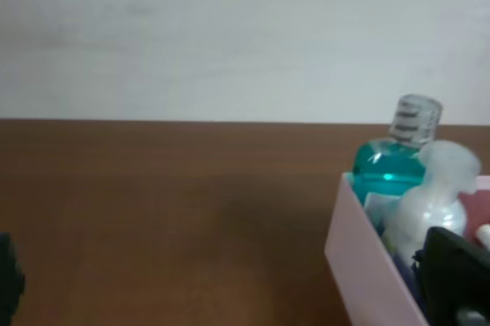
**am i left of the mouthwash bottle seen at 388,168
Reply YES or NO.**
YES.

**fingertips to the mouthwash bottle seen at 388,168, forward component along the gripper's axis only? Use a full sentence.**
Looking down the gripper's axis, the fingertips are behind the mouthwash bottle seen at 388,168 by 0.206 m.

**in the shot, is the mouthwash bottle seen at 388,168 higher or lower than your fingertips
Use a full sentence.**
In the shot, the mouthwash bottle seen at 388,168 appears higher than the fingertips.

